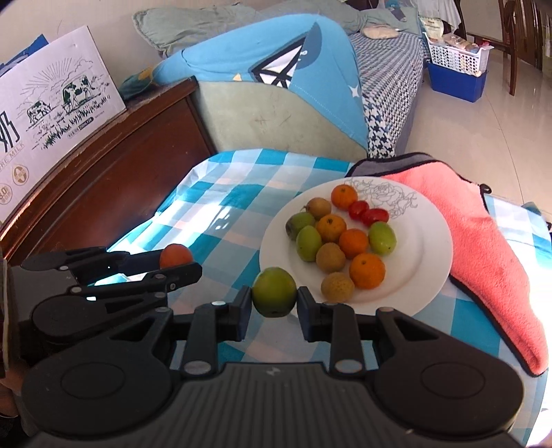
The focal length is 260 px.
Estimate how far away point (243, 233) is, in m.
0.33
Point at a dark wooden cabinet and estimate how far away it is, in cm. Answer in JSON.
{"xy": [104, 165], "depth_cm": 32.7}
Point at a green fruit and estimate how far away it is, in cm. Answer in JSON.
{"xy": [274, 291], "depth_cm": 13.3}
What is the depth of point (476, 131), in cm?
86.7
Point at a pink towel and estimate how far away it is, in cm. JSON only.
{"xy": [483, 248], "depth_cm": 18.1}
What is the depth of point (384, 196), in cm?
28.6
